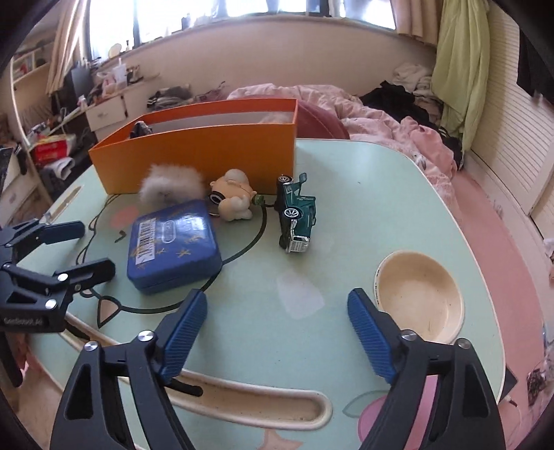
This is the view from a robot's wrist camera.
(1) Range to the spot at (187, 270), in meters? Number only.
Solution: 0.123
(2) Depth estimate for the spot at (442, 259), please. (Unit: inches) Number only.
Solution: 5.7
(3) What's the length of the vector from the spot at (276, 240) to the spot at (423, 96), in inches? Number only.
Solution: 52.2
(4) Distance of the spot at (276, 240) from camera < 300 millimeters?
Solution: Yep.
